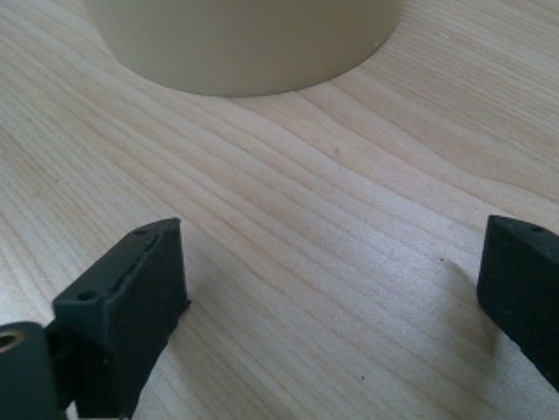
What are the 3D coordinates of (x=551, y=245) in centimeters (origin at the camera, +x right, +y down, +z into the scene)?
(5.1, 0.7, 6.9)

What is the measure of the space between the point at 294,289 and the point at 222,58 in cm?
7.7

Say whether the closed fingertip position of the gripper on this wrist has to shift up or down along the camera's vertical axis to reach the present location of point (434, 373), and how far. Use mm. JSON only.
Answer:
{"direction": "down", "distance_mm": 33}

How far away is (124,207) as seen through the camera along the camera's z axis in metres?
0.118

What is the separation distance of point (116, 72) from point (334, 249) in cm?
10.8

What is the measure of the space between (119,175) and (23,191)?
0.097 feet

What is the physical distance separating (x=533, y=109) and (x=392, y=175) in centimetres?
6.1

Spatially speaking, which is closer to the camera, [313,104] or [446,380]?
[446,380]

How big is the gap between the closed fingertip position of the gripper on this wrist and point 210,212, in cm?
3.6

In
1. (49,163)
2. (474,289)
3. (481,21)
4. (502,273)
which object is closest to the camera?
(502,273)

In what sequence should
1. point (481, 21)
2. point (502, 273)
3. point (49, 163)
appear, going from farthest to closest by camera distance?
point (481, 21)
point (49, 163)
point (502, 273)

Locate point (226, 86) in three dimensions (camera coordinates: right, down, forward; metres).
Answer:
(-0.018, -0.043, 0.134)

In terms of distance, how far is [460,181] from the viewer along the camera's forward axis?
0.117m

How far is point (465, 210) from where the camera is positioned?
0.112 metres

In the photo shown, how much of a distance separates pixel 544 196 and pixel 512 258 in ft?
0.174

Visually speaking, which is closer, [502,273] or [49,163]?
[502,273]

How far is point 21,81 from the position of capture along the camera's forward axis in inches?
5.79

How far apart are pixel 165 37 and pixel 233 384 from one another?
0.104 meters

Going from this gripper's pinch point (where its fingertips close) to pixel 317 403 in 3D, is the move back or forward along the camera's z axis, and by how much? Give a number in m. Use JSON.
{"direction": "back", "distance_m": 0.023}

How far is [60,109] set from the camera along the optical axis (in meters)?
0.139

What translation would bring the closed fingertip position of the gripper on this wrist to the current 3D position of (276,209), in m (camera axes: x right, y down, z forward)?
(-0.015, -0.007, 0.003)

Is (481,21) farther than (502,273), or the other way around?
(481,21)

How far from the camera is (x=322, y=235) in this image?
0.361 feet

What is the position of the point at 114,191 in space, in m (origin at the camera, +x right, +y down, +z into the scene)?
(-0.051, -0.006, 0.121)

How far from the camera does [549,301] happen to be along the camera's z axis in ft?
0.216

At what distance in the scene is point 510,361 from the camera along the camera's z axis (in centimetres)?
9.1

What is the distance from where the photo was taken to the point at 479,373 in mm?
90
